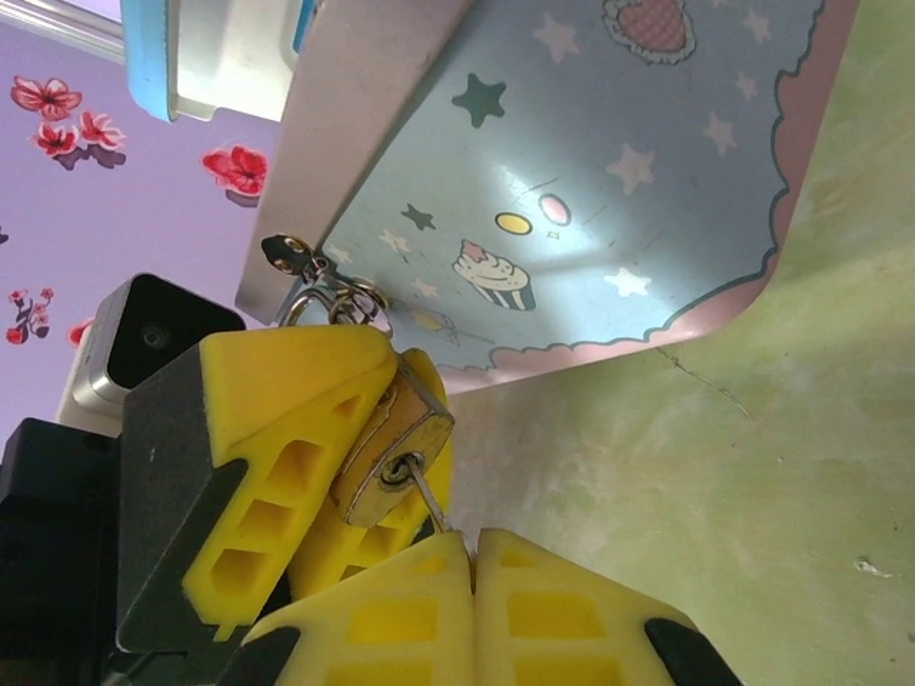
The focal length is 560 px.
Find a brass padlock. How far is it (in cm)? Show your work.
Position in the image: (411, 425)
Edge pixels: (354, 525), (428, 390)
Apparent span = √((428 − 354)² + (525 − 390)²) = 154 px
Real span ≈ 3.1 cm
Distance from the camera = focal length × real span ÷ apparent span = 560 × 3.1 ÷ 154 = 11.3 cm
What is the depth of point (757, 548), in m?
0.121
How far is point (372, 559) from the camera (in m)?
0.125
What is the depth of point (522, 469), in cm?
21.6
